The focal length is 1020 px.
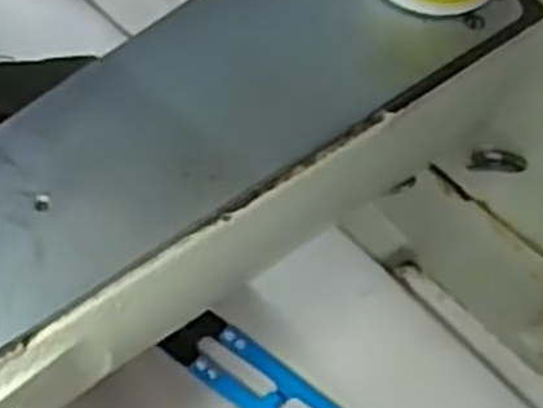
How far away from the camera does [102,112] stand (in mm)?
233

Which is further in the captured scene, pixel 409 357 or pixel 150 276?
pixel 409 357

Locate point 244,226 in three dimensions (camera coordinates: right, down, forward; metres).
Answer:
(-0.006, 0.005, 0.232)

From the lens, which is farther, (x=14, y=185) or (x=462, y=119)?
(x=462, y=119)

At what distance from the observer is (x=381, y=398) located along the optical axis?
0.342 m

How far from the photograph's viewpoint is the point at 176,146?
0.755ft

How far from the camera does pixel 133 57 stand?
0.242 meters

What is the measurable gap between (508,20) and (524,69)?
0.050ft

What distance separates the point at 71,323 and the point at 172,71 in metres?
0.065

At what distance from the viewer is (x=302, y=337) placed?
1.159ft

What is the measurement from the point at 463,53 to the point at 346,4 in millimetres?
33

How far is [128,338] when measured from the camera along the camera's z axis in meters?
0.228

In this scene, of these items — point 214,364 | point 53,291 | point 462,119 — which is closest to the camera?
point 53,291

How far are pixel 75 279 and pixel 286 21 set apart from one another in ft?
0.284

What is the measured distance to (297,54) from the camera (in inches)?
9.77

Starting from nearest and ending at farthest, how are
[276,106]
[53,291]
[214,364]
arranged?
[53,291] < [276,106] < [214,364]

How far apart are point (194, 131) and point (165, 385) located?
5.40 inches

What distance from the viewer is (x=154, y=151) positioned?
0.751ft

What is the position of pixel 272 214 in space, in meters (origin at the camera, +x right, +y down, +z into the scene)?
(0.000, 0.003, 0.238)

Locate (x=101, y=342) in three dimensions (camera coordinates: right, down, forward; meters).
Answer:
(-0.037, 0.030, 0.222)

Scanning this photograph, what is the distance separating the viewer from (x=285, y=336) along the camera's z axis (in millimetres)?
354

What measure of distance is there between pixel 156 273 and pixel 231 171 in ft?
0.094

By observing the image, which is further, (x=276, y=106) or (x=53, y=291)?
(x=276, y=106)
